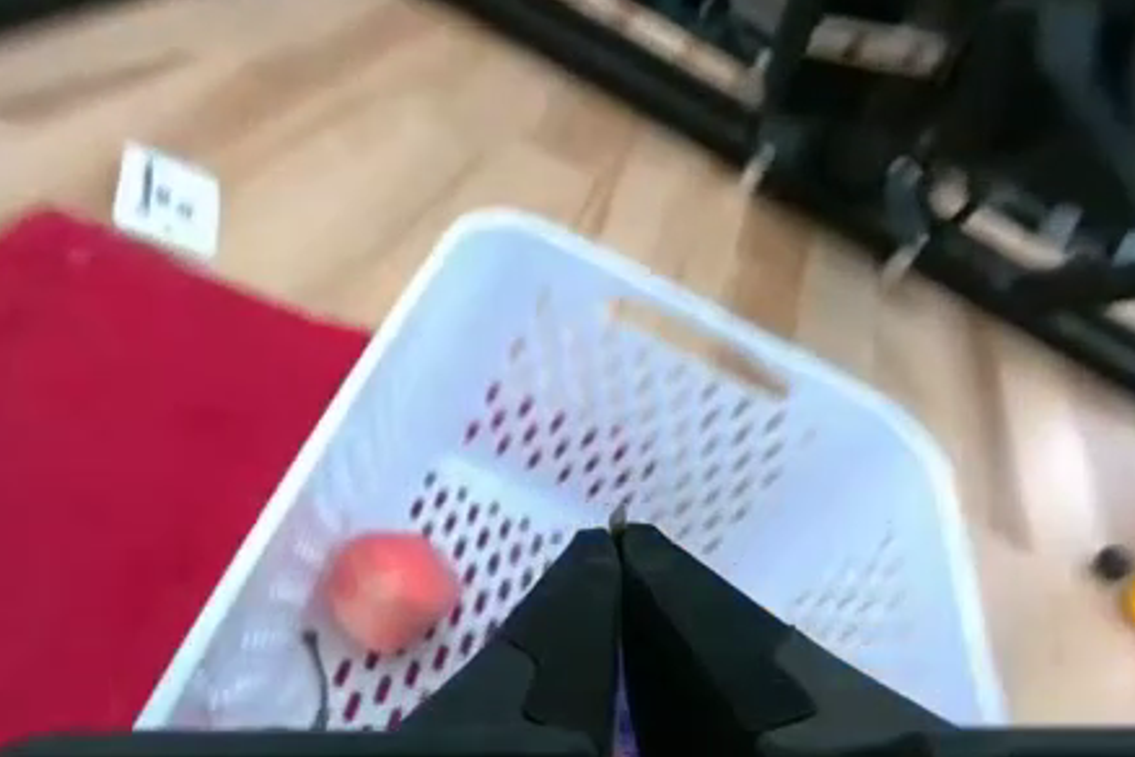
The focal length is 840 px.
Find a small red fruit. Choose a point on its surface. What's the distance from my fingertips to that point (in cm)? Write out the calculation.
Where the fingertips would meet: at (612, 565), depth ≈ 11.0 cm
Small red fruit: at (389, 587), depth ≈ 20.9 cm
Ahead = object depth − fingertip depth = 20.9 − 11.0 = 9.9 cm
Right of the fingertips ≈ -4.6 cm
Down from the fingertips ≈ 2.3 cm
Total distance = √(ahead² + right² + down²) = √(9.9² + (-4.6)² + 2.3²) = 11.2 cm
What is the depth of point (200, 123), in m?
0.359
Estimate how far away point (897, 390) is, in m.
0.447
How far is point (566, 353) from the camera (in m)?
0.259
